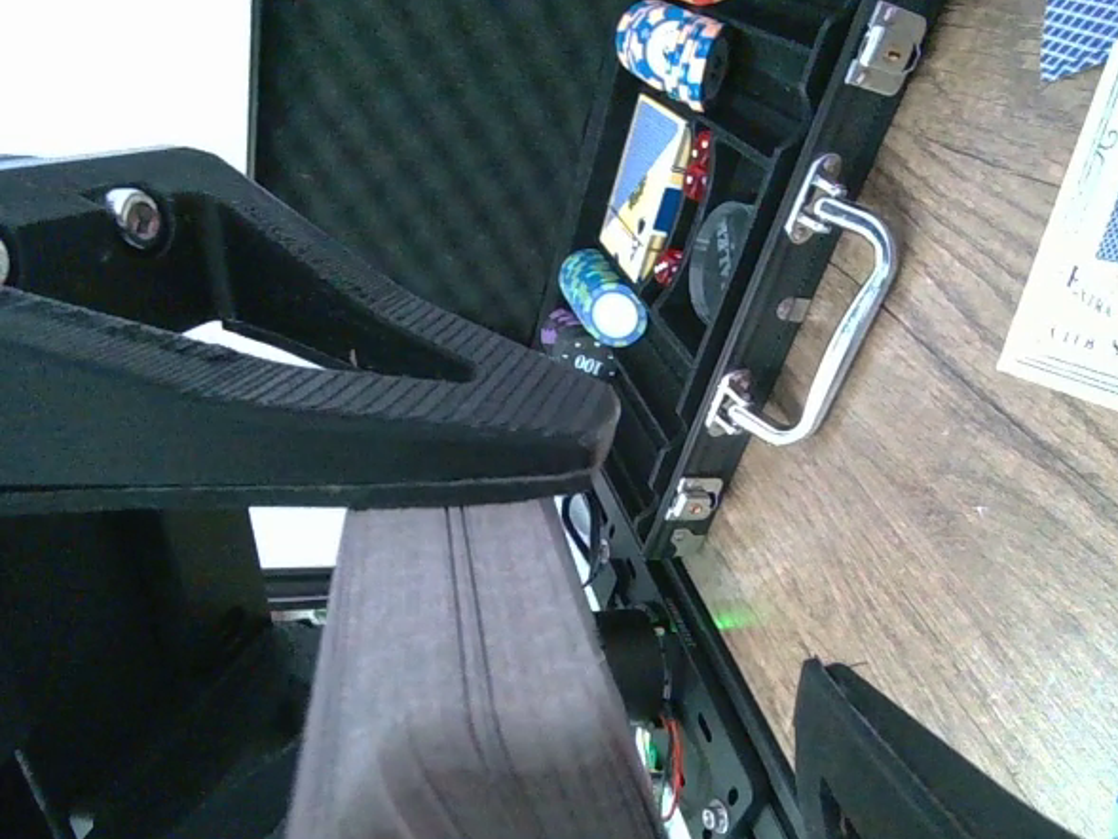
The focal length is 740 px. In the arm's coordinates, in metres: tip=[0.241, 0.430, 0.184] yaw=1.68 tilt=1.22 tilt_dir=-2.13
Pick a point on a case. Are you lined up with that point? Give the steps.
Case: at (475, 154)
Where the gripper would land if lowered straight down: right of the picture
Gap right in the picture: about -0.336 m
Gap up in the picture: about 0.279 m
Picture right, in the arm's axes = (cos(yaw), sin(yaw)) = (cos(1.68), sin(1.68)) = (-0.109, 0.994)
Picture up, in the arm's axes = (-sin(yaw), cos(yaw)) = (-0.994, -0.109)
Move = gap right * picture right + gap up * picture up = -0.336 * (-0.109, 0.994) + 0.279 * (-0.994, -0.109) = (-0.241, -0.364) m
New position = tip + move = (0.241, 0.430) + (-0.241, -0.364) = (0.000, 0.066) m
Distance to move = sqrt((-0.241)^2 + (-0.364)^2) = 0.437 m
Lined up (within 0.02 m)? 0.437 >= 0.02, so no
